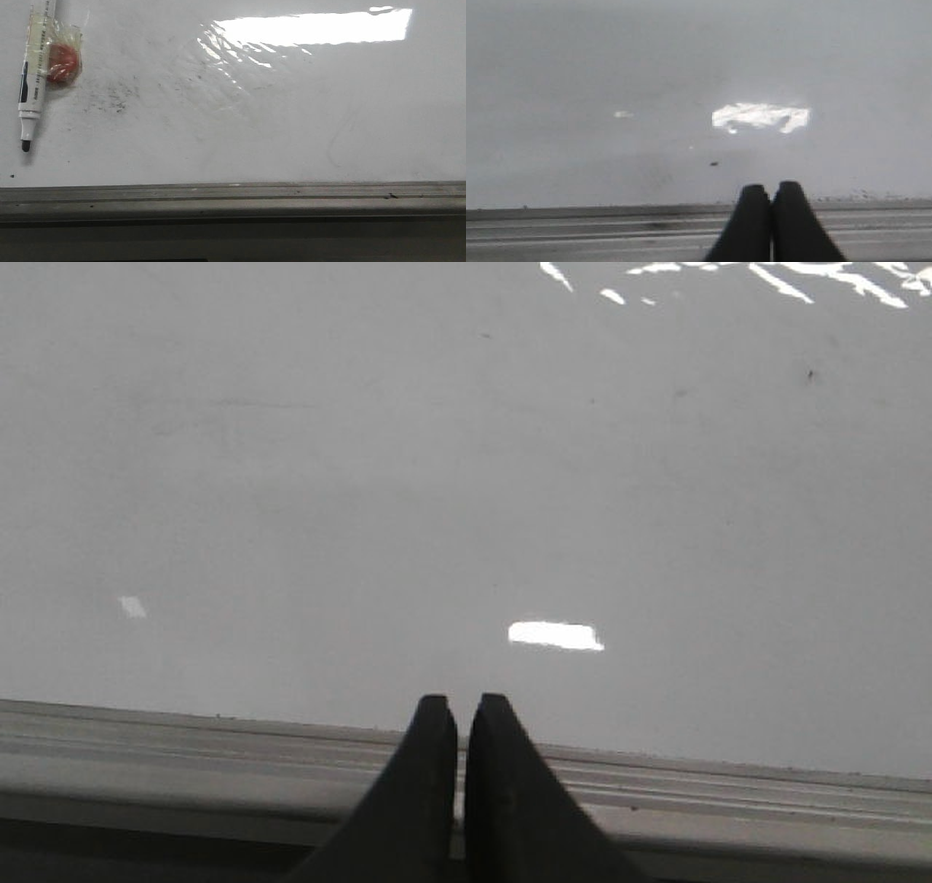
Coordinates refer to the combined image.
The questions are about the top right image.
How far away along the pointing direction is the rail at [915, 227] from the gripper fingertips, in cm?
About 4 cm along the axis.
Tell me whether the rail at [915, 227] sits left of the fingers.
no
